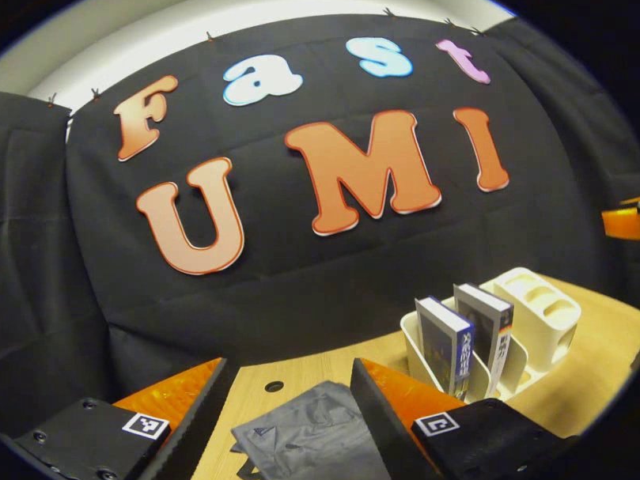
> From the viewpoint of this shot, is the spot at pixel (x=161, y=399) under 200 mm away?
Yes.
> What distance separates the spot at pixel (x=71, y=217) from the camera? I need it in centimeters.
58.5 cm.
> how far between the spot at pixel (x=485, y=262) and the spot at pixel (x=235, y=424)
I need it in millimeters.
870 mm.
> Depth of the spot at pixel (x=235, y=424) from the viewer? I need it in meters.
0.451 m.
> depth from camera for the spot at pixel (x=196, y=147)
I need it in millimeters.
602 mm.
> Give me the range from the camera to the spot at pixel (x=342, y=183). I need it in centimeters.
61.8 cm.
